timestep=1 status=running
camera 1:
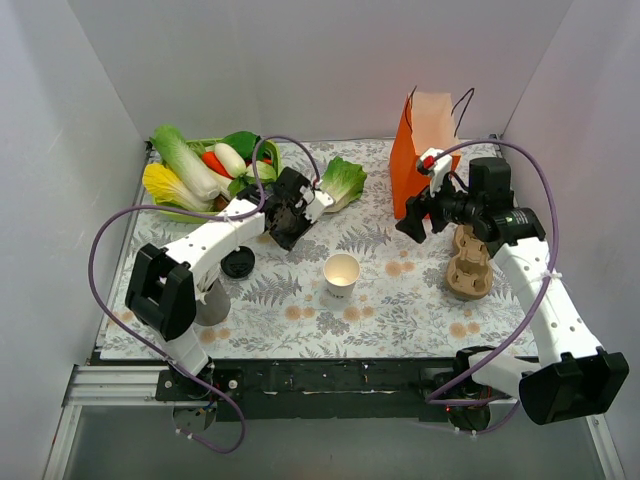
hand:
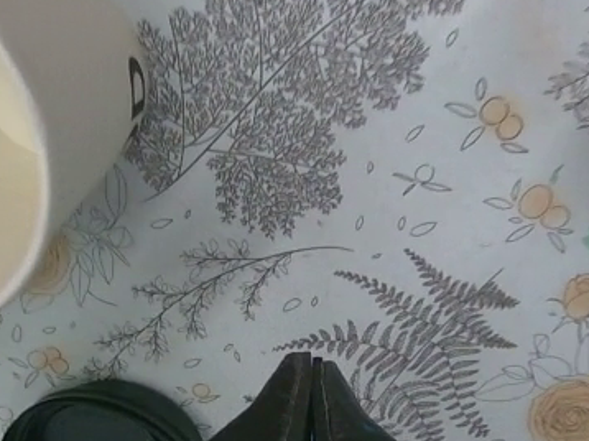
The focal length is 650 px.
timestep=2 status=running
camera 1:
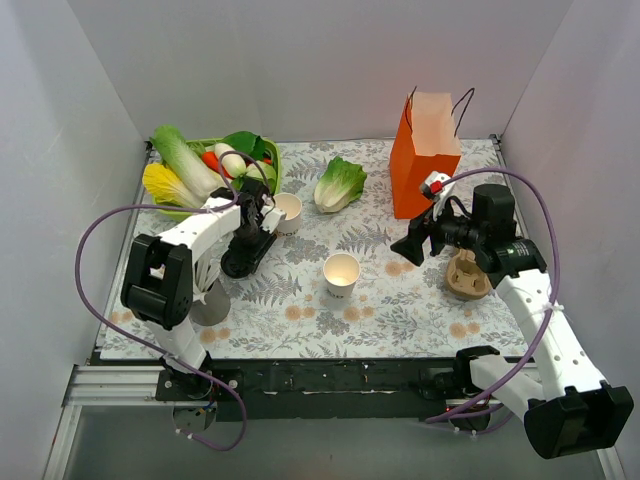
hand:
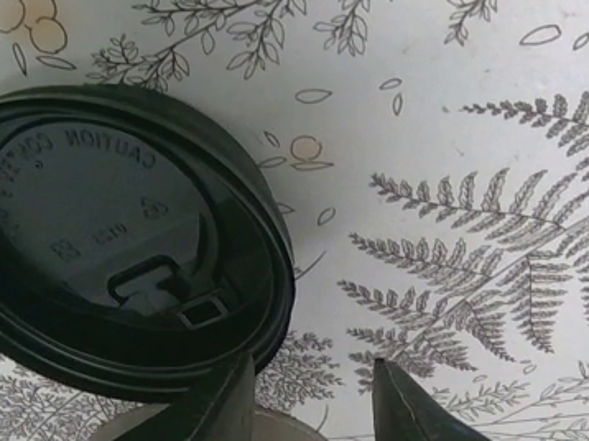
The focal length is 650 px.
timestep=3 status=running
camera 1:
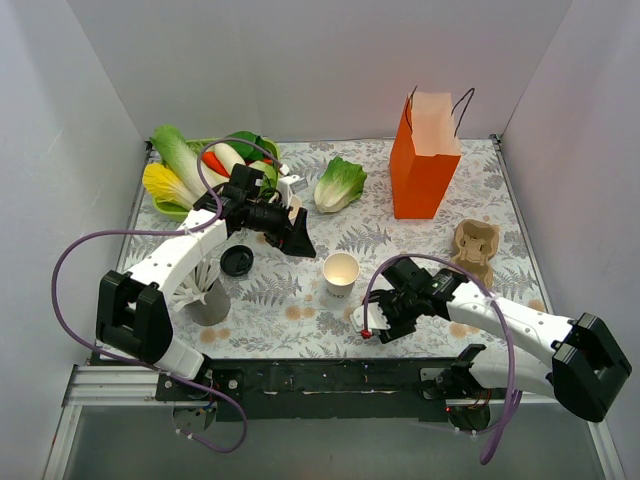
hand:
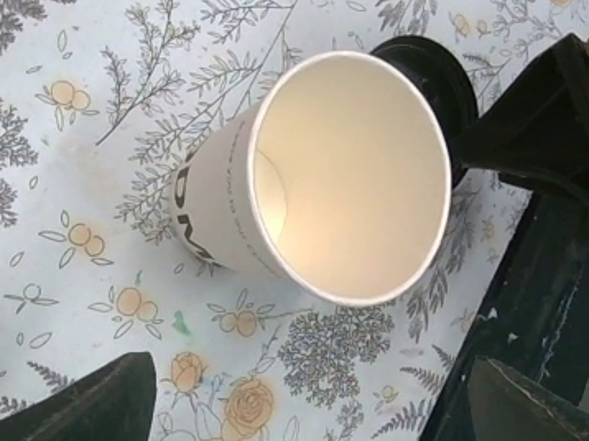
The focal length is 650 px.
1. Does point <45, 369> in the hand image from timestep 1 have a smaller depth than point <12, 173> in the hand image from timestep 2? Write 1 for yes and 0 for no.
0
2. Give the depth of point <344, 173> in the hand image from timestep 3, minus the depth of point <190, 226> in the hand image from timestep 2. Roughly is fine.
13 cm
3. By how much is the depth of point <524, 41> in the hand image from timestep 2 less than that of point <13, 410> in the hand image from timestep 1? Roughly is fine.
14 cm
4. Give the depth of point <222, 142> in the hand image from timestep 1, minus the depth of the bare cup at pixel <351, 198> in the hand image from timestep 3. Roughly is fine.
-5 cm
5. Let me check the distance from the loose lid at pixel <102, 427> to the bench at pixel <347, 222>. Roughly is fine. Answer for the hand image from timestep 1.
about 14 cm
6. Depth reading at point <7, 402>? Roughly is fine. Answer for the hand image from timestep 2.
about 23 cm
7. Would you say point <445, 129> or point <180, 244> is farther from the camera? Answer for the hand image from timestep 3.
point <445, 129>
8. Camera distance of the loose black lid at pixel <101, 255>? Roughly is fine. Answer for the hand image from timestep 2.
about 17 cm
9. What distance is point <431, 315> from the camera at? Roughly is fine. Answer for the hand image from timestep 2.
about 20 cm
